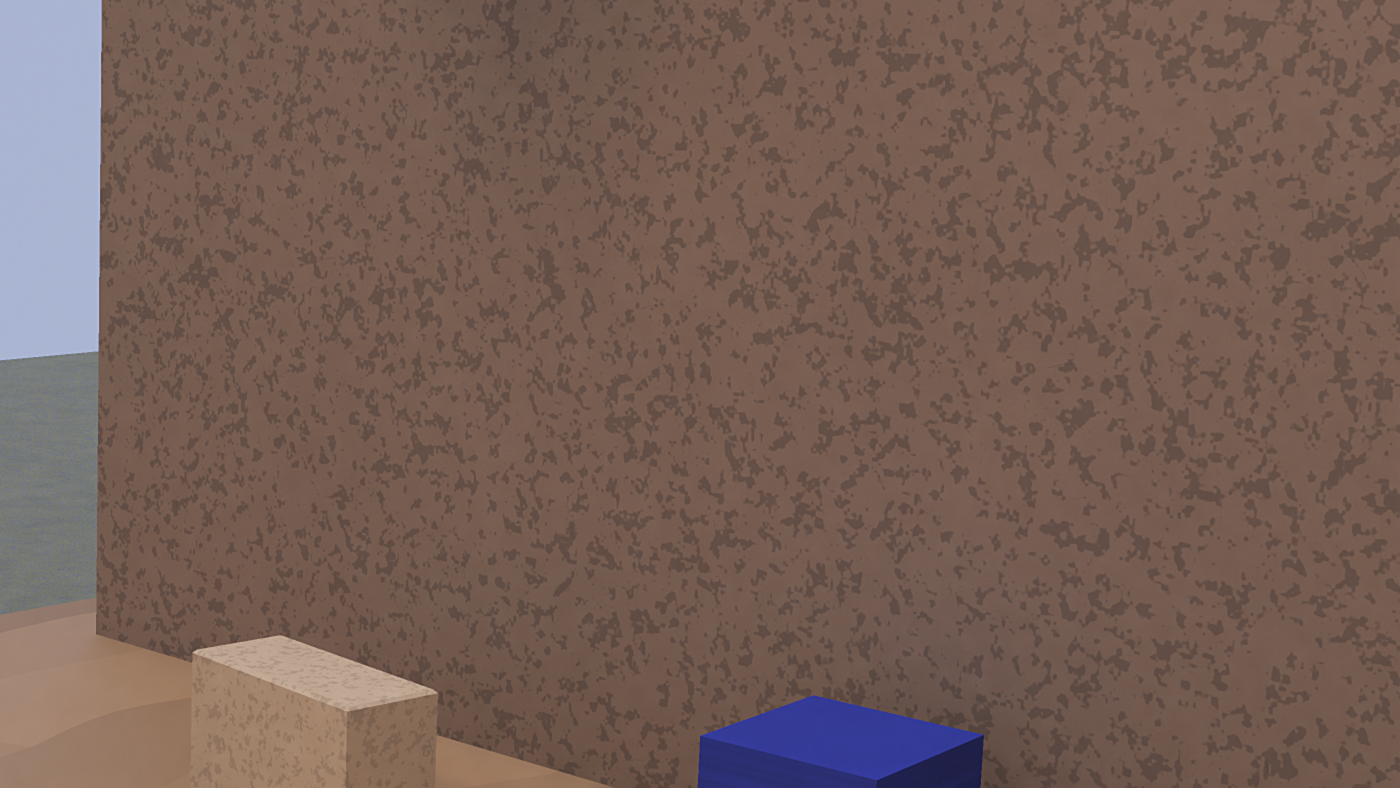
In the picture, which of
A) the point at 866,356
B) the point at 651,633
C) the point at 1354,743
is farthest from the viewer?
the point at 651,633

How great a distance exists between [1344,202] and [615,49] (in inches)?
7.41

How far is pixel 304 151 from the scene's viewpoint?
67.7cm

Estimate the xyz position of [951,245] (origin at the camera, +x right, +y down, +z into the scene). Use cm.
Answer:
(5.5, -3.2, 55.3)

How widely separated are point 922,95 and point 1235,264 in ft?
0.271

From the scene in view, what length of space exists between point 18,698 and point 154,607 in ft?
0.197

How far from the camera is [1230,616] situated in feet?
1.707

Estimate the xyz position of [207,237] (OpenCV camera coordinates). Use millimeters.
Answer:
(-136, -43, 704)

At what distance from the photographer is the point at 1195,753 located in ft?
1.733

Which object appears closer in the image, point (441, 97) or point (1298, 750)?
point (1298, 750)

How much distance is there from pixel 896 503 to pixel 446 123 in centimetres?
16.1

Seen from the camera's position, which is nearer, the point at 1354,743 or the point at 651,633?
the point at 1354,743

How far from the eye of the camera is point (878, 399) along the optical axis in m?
0.569

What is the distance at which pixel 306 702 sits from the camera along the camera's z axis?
57.2 centimetres

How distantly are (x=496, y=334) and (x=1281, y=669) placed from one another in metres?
0.222

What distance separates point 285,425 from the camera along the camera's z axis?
69.1 cm

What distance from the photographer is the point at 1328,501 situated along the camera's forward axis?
1.655 feet

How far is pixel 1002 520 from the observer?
55.2 cm

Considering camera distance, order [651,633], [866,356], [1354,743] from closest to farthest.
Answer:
1. [1354,743]
2. [866,356]
3. [651,633]

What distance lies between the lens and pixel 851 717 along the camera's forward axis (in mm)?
546

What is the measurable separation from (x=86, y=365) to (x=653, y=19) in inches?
203.96

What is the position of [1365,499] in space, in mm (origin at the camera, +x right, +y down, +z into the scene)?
(130, 21, 500)
